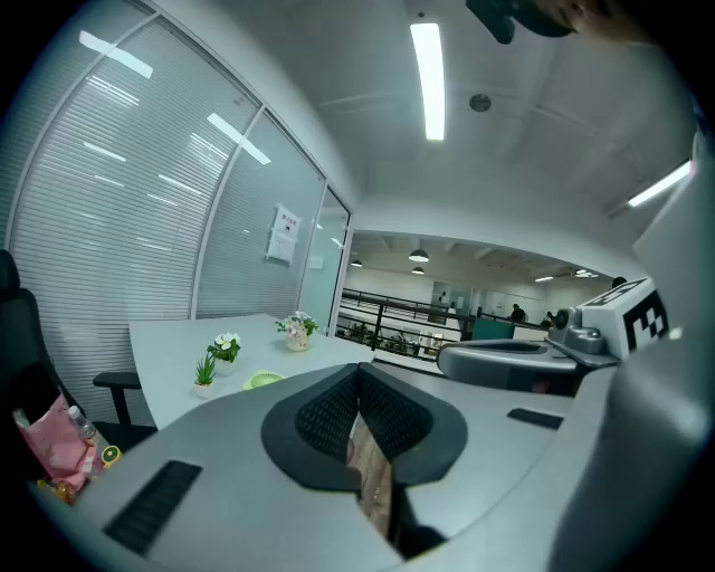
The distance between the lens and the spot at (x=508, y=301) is 4.09 m.
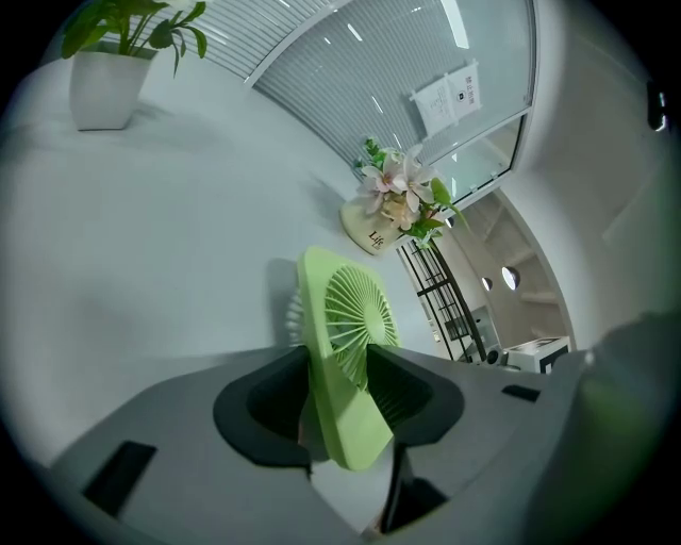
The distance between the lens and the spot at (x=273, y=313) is 0.11 m.
